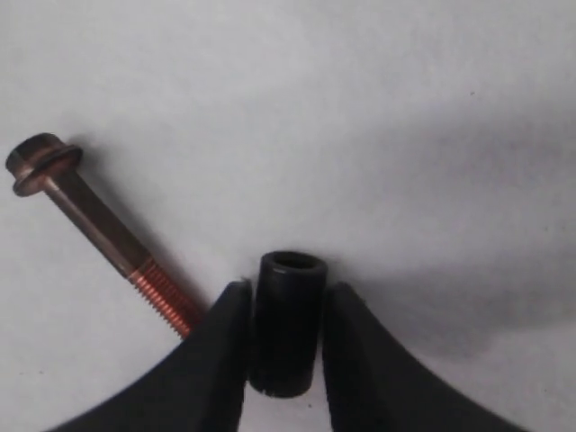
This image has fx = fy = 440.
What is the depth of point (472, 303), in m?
0.12
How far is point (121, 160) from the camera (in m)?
0.13
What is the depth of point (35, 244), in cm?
13.5
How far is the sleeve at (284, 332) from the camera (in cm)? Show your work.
Actual span ~ 3.6 cm
Opposite edges: (276, 397), (295, 252)
Apparent span = sqrt((295 - 276)**2 + (397 - 252)**2) = 146 px
Depth = focal length * actual span / apparent span = 440 * 3.6 / 146 = 10.8 cm
